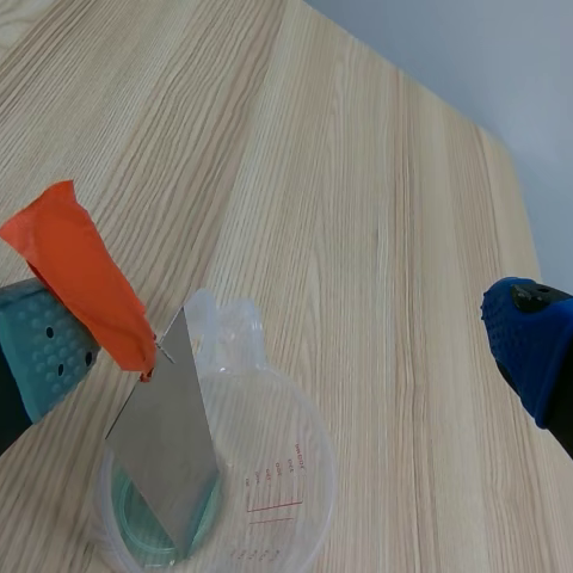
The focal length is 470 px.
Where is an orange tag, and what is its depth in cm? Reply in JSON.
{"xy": [56, 235], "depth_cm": 8.6}
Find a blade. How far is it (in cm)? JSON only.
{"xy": [159, 438], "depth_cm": 14.9}
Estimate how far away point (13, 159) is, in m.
0.275
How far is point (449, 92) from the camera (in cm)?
70.1
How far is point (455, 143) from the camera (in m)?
0.616
